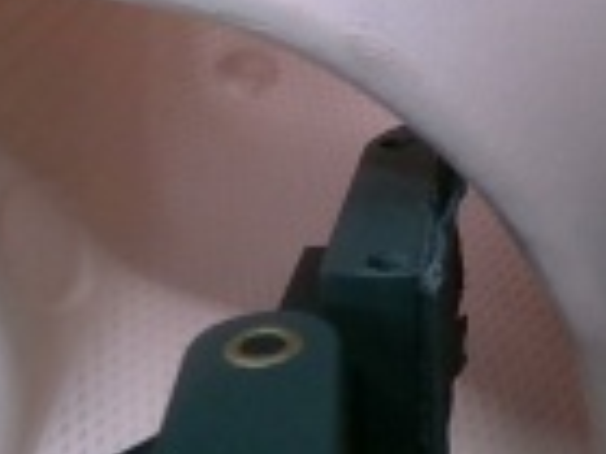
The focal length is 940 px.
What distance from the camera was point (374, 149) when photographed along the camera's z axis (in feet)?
0.30

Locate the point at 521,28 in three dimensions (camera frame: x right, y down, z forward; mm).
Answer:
(18, -16, 74)

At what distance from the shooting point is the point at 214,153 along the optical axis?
0.489 ft

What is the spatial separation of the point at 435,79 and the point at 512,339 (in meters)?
0.07

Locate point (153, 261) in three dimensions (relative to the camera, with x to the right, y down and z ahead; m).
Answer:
(-0.020, 0.005, 0.140)

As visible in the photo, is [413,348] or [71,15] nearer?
[413,348]

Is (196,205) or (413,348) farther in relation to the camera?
(196,205)

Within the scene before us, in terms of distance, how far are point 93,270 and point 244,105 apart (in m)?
0.03

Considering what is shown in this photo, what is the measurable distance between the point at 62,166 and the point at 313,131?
0.131 ft

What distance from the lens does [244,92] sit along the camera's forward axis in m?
0.15

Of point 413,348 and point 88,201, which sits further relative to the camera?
point 88,201

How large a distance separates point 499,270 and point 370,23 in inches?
2.80

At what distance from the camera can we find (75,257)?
0.446 ft

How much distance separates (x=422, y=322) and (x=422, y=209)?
0.01 meters

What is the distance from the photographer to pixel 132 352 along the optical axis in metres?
0.12

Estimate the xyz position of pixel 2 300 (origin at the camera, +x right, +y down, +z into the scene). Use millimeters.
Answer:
(-36, 9, 128)

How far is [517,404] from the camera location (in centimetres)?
11.7

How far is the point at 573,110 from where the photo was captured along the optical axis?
2.92 inches

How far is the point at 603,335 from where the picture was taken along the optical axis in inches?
2.85

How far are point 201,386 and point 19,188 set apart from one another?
6.7 cm

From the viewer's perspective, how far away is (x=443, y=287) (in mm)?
75
